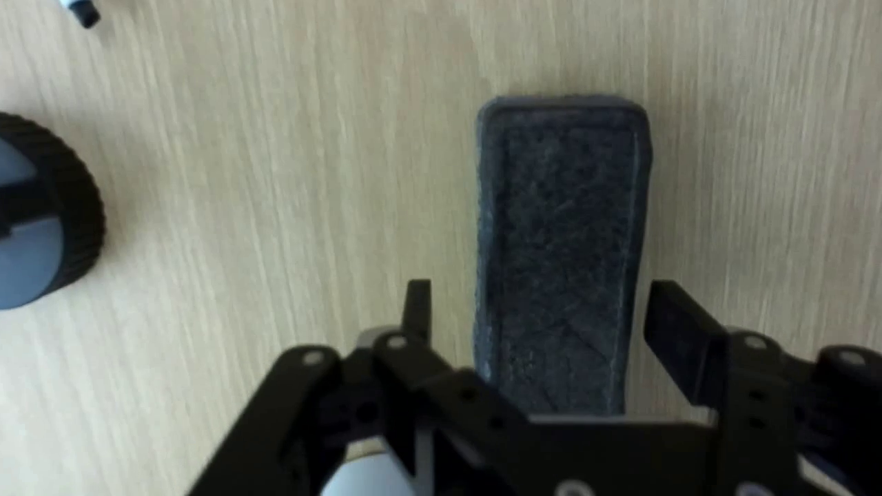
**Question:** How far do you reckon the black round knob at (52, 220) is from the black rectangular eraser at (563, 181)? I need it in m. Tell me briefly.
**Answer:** Approximately 0.166 m.

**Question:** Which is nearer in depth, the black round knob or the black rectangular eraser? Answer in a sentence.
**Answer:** The closer one is the black rectangular eraser.

